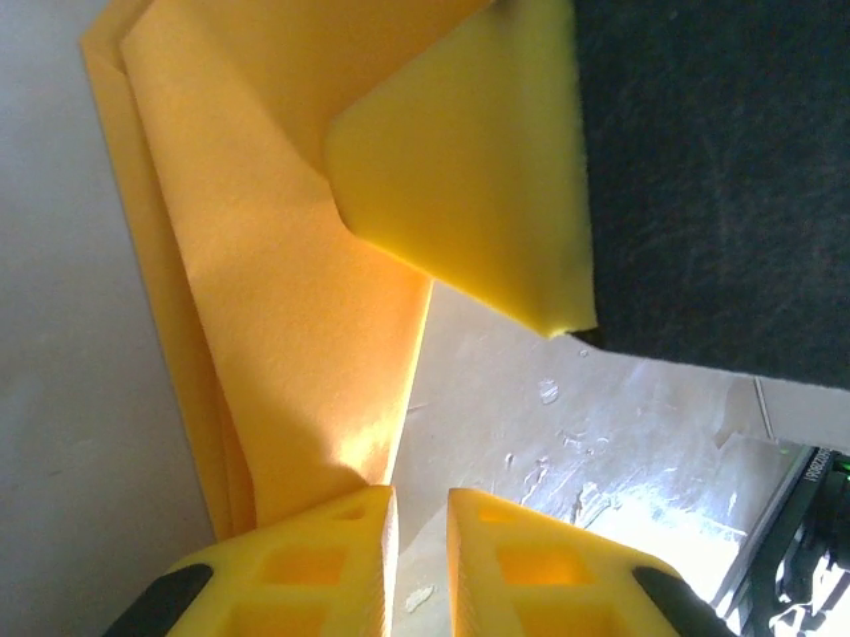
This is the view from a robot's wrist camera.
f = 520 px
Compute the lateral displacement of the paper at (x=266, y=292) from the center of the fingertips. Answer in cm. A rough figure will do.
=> The off-center distance of the paper at (x=266, y=292) from the gripper centerline is 2 centimeters left.
